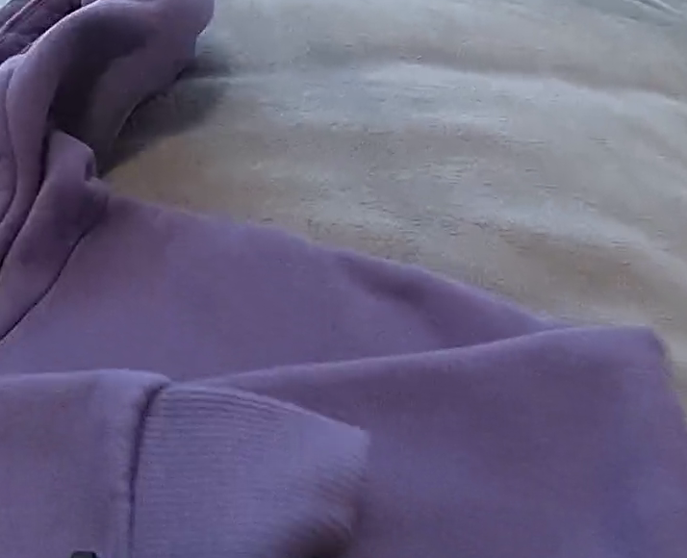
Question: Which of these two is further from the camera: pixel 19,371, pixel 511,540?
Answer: pixel 19,371

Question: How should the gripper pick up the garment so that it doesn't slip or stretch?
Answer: Pinch a thick fold and lift slowly

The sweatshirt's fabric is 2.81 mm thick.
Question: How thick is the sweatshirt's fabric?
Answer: 2.81 mm

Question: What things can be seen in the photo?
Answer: A purple sweatshirt with a ribbed cuff is lying on a pale, soft-looking cover.

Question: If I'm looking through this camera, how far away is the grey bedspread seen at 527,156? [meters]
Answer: 0.26

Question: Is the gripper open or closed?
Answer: It can't be told, because the gripper's jaws aren't clearly in view.

